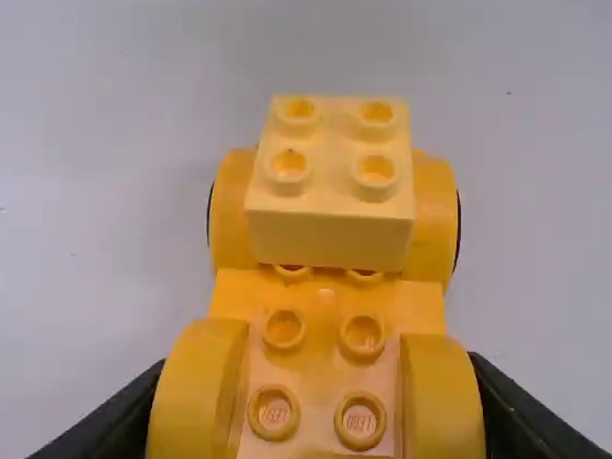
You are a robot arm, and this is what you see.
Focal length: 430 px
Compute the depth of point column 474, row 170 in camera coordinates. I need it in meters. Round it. 0.14
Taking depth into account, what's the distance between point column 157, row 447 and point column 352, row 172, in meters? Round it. 0.06
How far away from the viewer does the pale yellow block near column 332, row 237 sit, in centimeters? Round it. 8
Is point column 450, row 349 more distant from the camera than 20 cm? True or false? False.
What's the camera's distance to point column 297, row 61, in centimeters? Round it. 18
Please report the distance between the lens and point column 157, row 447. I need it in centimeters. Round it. 7
